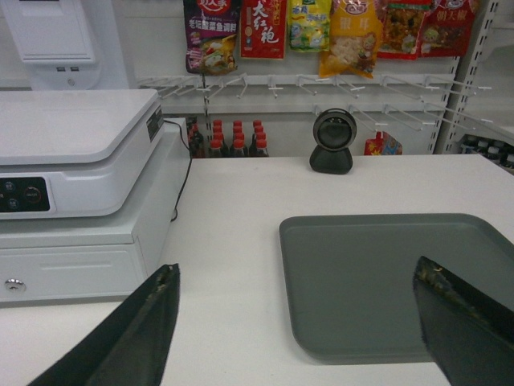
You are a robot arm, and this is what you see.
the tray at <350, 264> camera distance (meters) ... 0.456
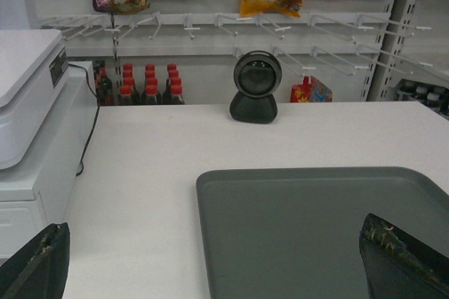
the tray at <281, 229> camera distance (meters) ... 0.448
